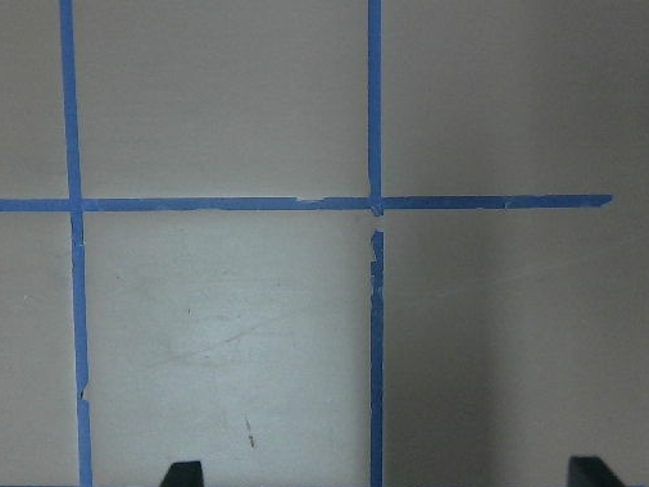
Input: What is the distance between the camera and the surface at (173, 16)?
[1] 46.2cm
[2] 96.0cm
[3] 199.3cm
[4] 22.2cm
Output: [1] 46.2cm
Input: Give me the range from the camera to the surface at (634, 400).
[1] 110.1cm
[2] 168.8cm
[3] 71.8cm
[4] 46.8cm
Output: [4] 46.8cm
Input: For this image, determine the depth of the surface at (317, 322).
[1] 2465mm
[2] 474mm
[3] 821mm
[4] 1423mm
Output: [2] 474mm
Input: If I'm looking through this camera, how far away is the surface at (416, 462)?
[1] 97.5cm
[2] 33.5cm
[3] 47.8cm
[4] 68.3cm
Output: [3] 47.8cm
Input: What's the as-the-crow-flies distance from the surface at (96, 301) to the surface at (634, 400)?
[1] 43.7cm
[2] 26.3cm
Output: [1] 43.7cm
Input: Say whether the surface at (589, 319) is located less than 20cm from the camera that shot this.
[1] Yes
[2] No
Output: [2] No
